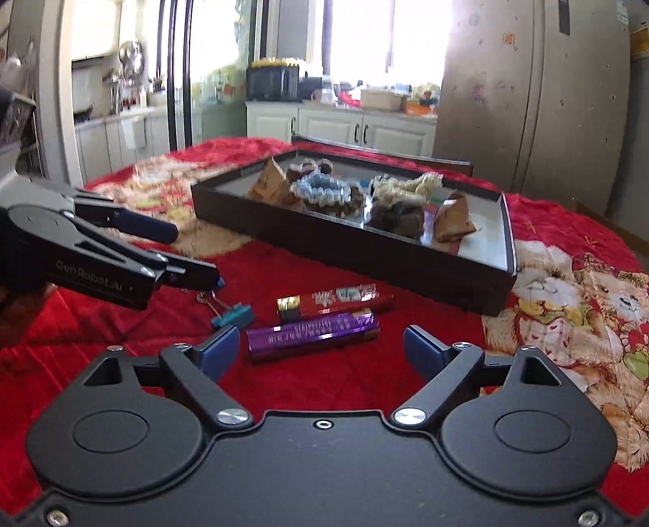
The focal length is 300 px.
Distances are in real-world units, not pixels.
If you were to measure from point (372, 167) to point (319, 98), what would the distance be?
5.522 feet

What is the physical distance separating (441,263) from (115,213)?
0.801ft

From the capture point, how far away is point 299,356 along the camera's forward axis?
16.9cm

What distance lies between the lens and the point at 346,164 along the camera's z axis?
432 mm

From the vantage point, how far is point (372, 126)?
165.6 cm

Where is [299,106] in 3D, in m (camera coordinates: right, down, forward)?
(-0.149, -0.962, 1.797)

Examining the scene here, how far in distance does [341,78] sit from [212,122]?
1003 millimetres

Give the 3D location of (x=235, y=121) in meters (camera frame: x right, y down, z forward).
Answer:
(-0.674, -1.036, 2.127)

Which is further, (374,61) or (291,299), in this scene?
(374,61)

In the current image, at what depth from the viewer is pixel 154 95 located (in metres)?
2.80

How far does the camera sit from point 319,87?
193.1 centimetres

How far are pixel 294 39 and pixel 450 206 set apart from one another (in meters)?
2.35

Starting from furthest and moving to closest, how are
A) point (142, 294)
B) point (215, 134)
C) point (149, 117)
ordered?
point (149, 117) → point (215, 134) → point (142, 294)

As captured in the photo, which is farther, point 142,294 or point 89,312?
point 89,312

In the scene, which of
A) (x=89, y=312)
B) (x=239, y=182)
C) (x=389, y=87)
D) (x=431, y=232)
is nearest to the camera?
(x=89, y=312)

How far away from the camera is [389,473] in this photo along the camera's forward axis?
4.0cm

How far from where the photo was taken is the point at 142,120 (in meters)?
2.29

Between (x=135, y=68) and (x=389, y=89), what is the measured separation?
318.5 cm

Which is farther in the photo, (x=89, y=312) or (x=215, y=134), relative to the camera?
(x=215, y=134)

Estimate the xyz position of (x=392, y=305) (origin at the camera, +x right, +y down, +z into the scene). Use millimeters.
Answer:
(49, 35, 207)

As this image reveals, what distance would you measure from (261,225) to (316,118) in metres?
1.73

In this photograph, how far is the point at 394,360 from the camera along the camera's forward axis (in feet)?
0.55

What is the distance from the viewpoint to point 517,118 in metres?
0.98
